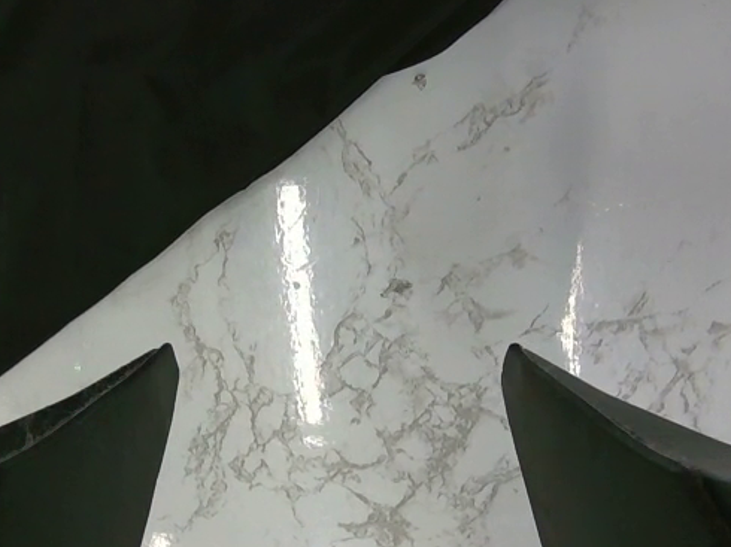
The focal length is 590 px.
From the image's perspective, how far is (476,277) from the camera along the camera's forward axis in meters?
0.234

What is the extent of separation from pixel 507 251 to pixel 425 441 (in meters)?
0.091

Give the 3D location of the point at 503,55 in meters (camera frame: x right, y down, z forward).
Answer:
(0.050, -0.080, 0.216)

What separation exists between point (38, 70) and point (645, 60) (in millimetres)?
245

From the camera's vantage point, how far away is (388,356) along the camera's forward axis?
9.83 inches

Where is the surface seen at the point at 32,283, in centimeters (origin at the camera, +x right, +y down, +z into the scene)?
(-16.0, 0.5, 27.3)

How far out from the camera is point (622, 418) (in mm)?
96

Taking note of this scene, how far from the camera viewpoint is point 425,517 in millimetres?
262

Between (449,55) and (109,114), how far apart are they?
0.461 feet

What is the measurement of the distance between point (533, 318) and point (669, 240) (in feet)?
0.185

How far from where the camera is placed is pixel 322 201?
0.242 metres

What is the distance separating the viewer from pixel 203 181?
0.785 feet

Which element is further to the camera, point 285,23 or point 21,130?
point 21,130

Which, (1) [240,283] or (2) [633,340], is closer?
(2) [633,340]

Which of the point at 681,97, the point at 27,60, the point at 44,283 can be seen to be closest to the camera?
the point at 681,97

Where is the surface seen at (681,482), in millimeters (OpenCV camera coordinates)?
(39, 26, 72)

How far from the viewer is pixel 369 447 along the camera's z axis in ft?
0.855

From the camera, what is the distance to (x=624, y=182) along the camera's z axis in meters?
0.216

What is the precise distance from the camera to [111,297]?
0.901 feet

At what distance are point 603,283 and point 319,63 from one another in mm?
135

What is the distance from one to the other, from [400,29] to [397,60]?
1.2 cm

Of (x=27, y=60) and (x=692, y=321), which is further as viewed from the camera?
(x=27, y=60)

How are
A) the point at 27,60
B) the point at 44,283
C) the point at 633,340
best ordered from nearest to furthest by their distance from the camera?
the point at 633,340 → the point at 27,60 → the point at 44,283
